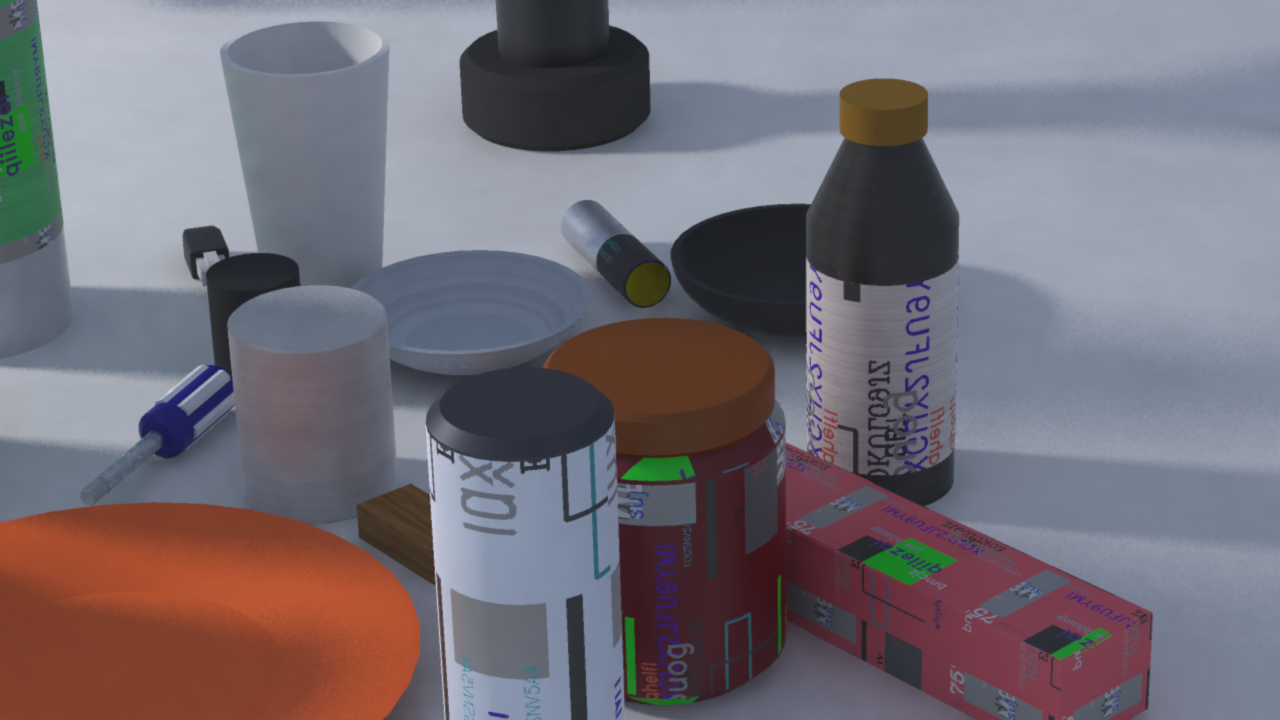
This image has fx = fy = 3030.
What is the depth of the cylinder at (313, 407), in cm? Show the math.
Actual size ≈ 8.5 cm
Opposite edges: (304, 286), (323, 522)
Size in the image = √((323 - 304)² + (522 - 286)²) = 237 px
Depth = focal length × actual size / size in the image = 3030 × 8.5 / 237 = 108.7 cm
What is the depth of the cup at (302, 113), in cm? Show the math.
Actual size ≈ 10.1 cm
Opposite edges: (298, 265), (305, 19)
Size in the image = √((305 - 298)² + (265 - 19)²) = 246 px
Depth = focal length × actual size / size in the image = 3030 × 10.1 / 246 = 124.4 cm
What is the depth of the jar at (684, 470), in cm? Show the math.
Actual size ≈ 12.0 cm
Opposite edges: (647, 318), (737, 687)
Size in the image = √((737 - 647)² + (687 - 318)²) = 380 px
Depth = focal length × actual size / size in the image = 3030 × 12.0 / 380 = 95.7 cm
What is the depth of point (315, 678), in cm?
95.8
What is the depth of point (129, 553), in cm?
103.1
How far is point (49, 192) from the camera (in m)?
1.193
